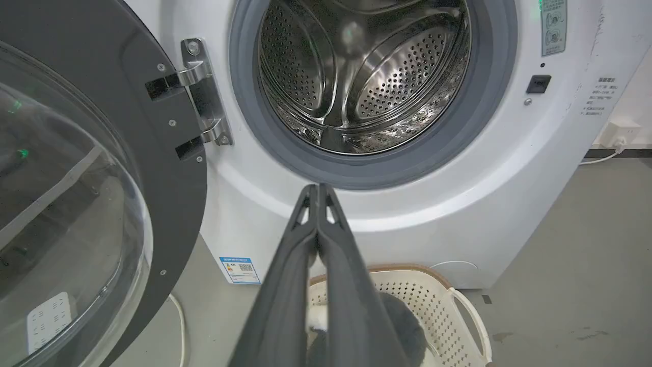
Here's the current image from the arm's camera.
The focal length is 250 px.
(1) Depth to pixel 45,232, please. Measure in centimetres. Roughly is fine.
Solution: 24 centimetres
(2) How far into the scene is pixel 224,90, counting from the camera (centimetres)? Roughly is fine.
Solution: 32 centimetres
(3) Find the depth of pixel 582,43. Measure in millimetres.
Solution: 248 millimetres
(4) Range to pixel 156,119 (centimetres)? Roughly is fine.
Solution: 26 centimetres
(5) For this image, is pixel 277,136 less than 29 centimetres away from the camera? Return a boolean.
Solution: False
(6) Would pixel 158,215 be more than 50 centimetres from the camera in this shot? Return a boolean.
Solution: False
